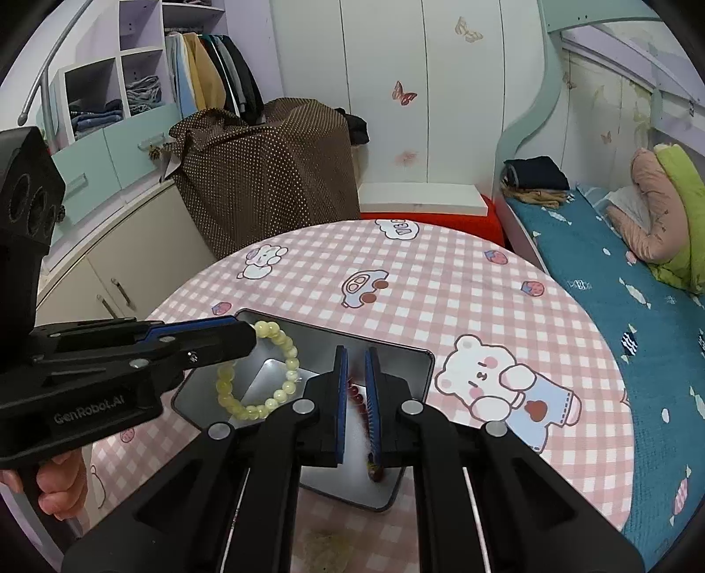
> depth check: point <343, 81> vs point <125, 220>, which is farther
point <343, 81>
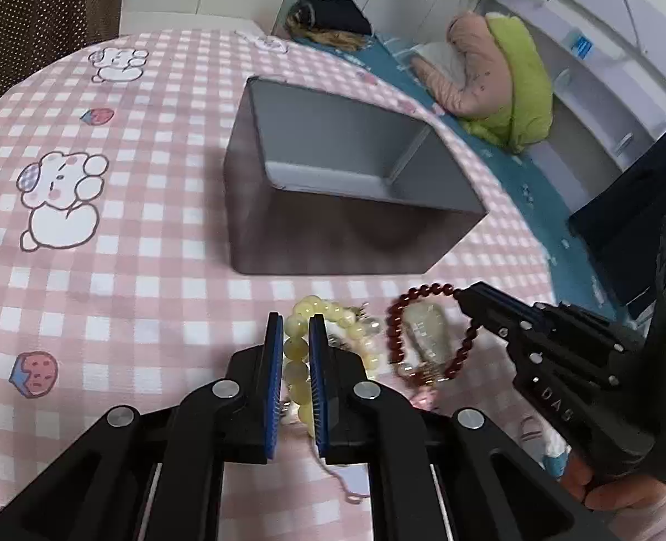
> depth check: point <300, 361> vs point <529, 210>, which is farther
point <529, 210>
